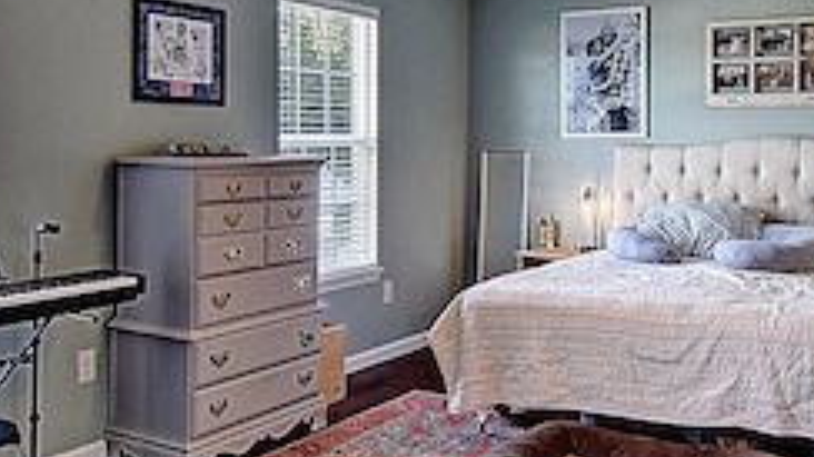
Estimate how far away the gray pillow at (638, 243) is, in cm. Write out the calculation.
Opposite edges: (608, 234), (679, 262)
True size: about 40.3 cm
Size in pixels = sqrt((679 - 608)^2 + (262 - 234)^2) = 76 px
Focal length: about 980 px
Distance = focal length * true size / size in pixels = 980 * 40.3 / 76 = 519.7 cm
